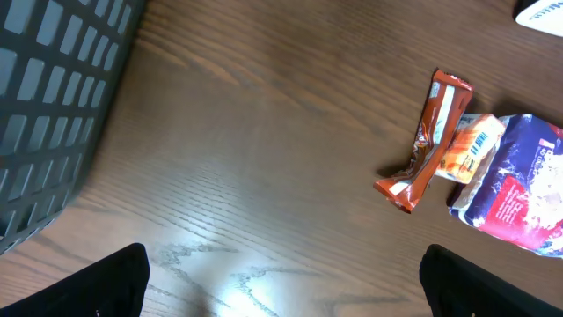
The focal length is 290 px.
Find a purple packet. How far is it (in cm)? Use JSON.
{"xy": [507, 203], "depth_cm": 29.8}
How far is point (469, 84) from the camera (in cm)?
34.1
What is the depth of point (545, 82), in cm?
35.2
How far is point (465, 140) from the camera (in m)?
0.302
